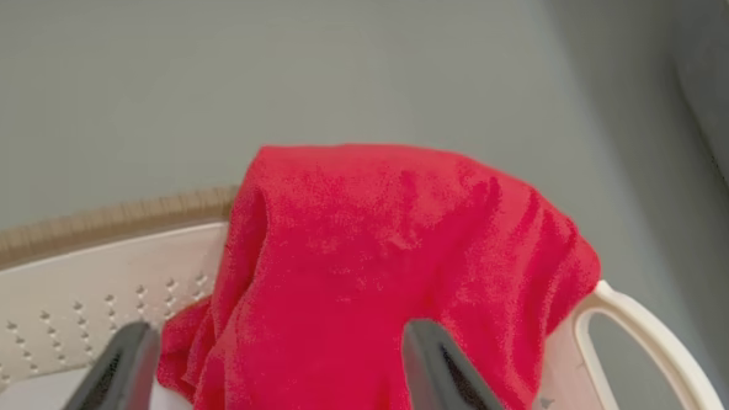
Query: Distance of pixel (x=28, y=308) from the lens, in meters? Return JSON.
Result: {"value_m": 0.208}
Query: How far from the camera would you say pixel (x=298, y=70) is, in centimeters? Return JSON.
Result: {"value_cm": 45.8}
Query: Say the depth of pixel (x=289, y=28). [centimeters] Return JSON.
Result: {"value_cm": 47.6}
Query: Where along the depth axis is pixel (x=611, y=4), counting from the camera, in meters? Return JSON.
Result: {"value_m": 0.631}
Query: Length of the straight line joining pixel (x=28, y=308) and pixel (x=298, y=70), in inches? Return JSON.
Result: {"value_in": 11.6}
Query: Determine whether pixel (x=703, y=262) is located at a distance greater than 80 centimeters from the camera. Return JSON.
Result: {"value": false}
